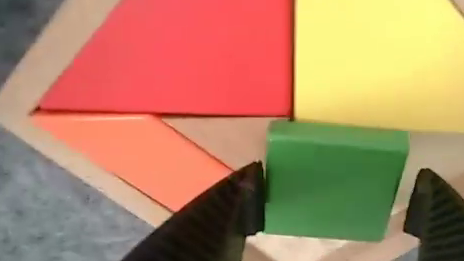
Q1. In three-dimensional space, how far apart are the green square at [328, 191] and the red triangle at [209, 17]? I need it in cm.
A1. 5.7 cm.

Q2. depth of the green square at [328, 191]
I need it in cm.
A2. 12.6 cm.

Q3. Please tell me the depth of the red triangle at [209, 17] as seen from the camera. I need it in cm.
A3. 11.0 cm.

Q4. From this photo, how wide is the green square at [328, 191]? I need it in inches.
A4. 1.4 in.

